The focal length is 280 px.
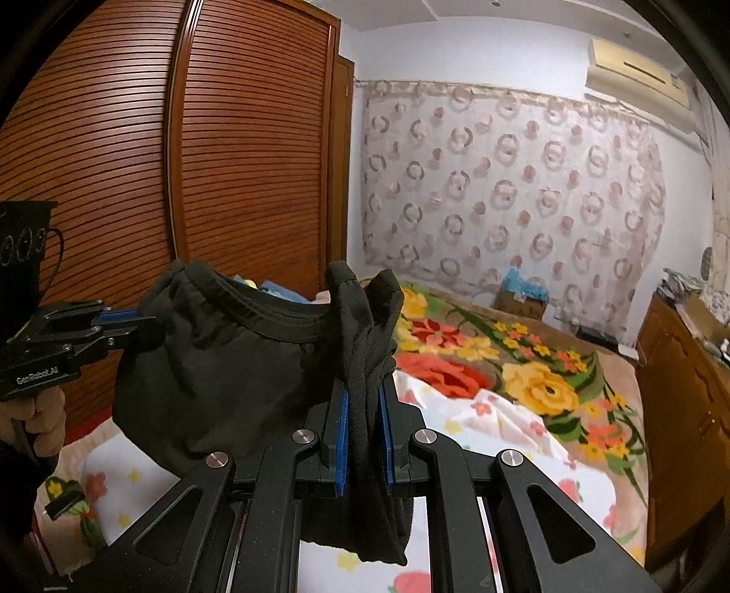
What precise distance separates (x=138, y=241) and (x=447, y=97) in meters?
1.95

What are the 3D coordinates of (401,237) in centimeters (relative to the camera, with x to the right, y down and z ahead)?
(31.6, -58.7, 210.6)

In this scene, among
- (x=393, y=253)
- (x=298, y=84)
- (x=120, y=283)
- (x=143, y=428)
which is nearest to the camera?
(x=143, y=428)

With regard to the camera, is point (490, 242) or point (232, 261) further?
point (490, 242)

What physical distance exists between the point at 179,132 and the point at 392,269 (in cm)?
186.0

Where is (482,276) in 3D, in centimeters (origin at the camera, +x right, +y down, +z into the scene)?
(85.5, -27.5, 187.5)

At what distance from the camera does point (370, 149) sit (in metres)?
1.94

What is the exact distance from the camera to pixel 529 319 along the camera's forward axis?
1216 mm

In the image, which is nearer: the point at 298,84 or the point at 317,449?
the point at 317,449

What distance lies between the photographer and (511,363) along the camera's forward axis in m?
0.94

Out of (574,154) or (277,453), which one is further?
(574,154)

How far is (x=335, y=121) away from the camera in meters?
1.10

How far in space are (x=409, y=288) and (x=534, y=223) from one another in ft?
3.30

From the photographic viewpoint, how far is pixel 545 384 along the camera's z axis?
834mm

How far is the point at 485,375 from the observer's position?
0.85 metres

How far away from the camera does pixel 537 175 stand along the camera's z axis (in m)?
1.41

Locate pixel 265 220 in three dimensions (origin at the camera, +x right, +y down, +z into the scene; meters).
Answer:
(-0.339, -0.349, 0.982)

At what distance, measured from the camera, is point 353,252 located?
239.3 cm

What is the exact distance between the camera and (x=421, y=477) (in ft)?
0.22

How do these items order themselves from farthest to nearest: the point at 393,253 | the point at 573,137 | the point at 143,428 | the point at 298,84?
the point at 393,253 > the point at 573,137 > the point at 298,84 > the point at 143,428

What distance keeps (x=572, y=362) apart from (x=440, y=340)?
0.58m

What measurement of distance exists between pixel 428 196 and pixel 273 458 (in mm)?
2062

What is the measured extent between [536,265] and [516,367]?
3.529 ft
